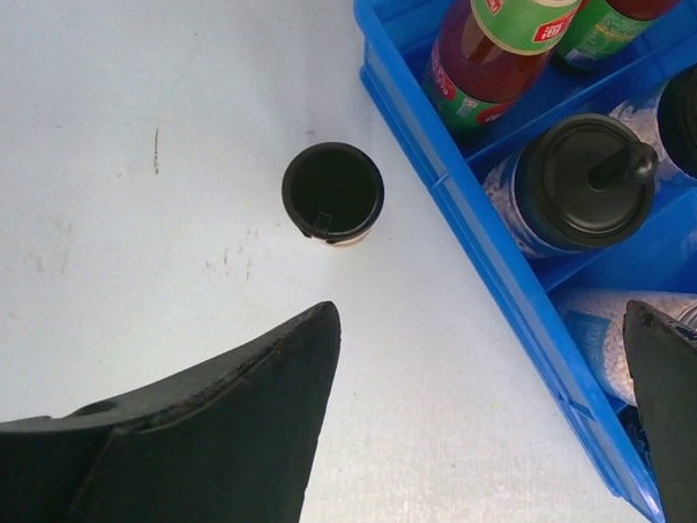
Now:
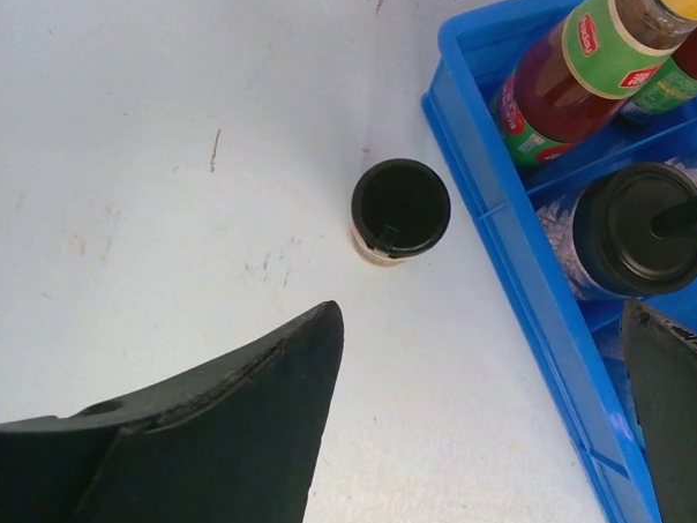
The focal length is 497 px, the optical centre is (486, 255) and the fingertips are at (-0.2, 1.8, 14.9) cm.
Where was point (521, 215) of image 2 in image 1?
[461, 183]
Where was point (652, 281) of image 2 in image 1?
[597, 234]
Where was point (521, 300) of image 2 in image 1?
[483, 264]
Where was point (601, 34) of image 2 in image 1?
out of view
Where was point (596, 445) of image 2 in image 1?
[573, 395]
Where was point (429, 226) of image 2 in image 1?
[363, 208]
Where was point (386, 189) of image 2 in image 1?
[314, 176]
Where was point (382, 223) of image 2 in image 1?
[314, 210]
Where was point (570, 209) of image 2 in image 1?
[511, 171]
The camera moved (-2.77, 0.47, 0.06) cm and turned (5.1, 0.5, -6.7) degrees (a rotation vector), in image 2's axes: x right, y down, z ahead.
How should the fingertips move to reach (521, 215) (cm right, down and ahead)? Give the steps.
Same point in image 1: (461, 183)
Lens distortion: small
Corrected for the turn = (461, 183) rotated by (-5.1, -0.5, 6.7) degrees = (463, 225)
Disparity in x = 463 - 521 = -58 px
Pixels from centre = 463 - 486 = -23 px
Depth = (focal length · move right - pixels from centre · move ahead) / disparity = (497 · (-2.77) - (-23) · 0.06) / (-58) = (-1376.69 - (-1.38)) / (-58) = -1375.31 / (-58) = 23.7 cm
Right of the camera = (x - centre x) · depth / focal length = (521 - 486) · 23.7 / 497 = 1.7 cm
Down from the camera = (y - centre y) · depth / focal length = (215 - 255) · 23.7 / 497 = -1.9 cm
From the fingertips = (right, down, depth) - fingertips = (1.7, -1.9, 23.7) - (-0.2, 1.8, 14.9) = (1.9, -3.7, 8.8) cm
Is that point where the fingertips would close? no
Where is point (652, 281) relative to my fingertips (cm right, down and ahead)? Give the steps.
Same point in image 1: (597, 234)
Lens distortion: small
Corrected for the turn = (597, 234) rotated by (-5.1, -0.5, 6.7) degrees = (592, 291)
Disparity in x = 592 - 652 = -60 px
Pixels from centre = 592 - 486 = 106 px
Depth = (focal length · move right - pixels from centre · move ahead) / disparity = (497 · (-2.77) - 106 · 0.06) / (-60) = (-1376.69 - 6.36) / (-60) = -1383.05 / (-60) = 23.1 cm
Right of the camera = (x - centre x) · depth / focal length = (652 - 486) · 23.1 / 497 = 7.7 cm
Down from the camera = (y - centre y) · depth / focal length = (281 - 255) · 23.1 / 497 = 1.2 cm
From the fingertips = (right, down, depth) - fingertips = (7.7, 1.2, 23.1) - (-0.2, 1.8, 14.9) = (7.9, -0.6, 8.2) cm
Is that point where the fingertips would close? no
